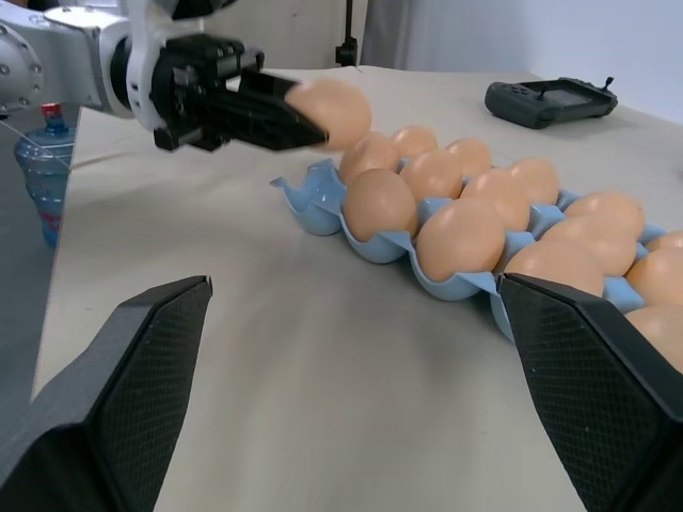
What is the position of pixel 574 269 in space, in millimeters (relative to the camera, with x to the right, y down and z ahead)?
(114, 7, 198)

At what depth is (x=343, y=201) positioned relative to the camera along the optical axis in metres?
0.252

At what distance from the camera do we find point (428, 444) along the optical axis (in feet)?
0.533

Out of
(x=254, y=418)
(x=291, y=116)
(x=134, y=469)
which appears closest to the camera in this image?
(x=134, y=469)

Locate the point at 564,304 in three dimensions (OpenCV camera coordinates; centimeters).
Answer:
(4.2, 0.9, 7.7)

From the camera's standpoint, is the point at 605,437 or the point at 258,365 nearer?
the point at 605,437

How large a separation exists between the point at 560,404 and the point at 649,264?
7.61 inches

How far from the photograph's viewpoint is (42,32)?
240mm

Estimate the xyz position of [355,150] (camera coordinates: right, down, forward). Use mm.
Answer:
(15, -74, 298)

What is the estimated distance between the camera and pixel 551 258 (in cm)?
19.9

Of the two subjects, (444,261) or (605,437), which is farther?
(444,261)

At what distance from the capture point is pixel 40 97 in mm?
257

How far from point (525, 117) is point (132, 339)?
0.596 metres

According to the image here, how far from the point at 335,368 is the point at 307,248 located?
0.330ft

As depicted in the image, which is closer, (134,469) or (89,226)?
(134,469)

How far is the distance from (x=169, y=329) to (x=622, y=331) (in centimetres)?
7.9

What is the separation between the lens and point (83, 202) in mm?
298

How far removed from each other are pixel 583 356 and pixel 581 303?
10mm

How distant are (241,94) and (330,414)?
17.3cm

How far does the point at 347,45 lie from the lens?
1040 mm

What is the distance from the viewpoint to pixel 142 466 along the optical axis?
0.065m

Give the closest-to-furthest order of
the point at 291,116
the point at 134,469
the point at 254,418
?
the point at 134,469
the point at 254,418
the point at 291,116

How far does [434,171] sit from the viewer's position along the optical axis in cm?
27.5
